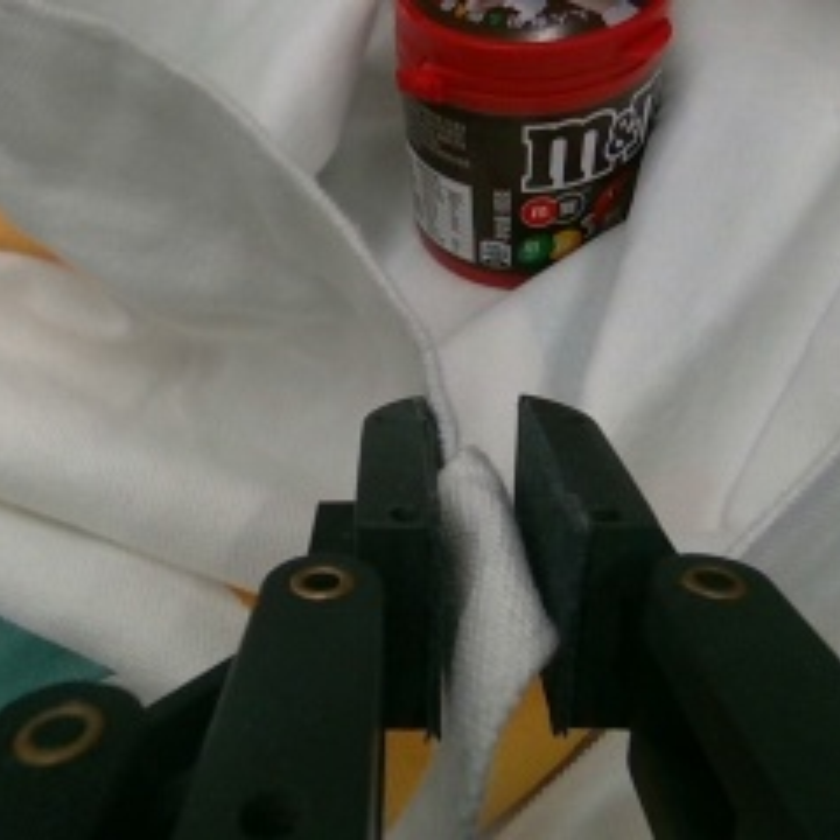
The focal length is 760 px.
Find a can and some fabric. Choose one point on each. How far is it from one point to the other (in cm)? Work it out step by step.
Can: at (526, 75), depth ≈ 15.8 cm
Fabric: at (64, 425), depth ≈ 11.5 cm
Gap across the image ≈ 10.6 cm
Depth gap = 15.8 - 11.5 = 4.3 cm
Straight-line distance = sqrt(gap across the image^2 + depth gap^2) = sqrt(10.6^2 + 4.3^2) = 11.4 cm
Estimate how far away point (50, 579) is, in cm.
10.7
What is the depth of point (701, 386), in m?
0.16
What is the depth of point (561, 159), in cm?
17.5
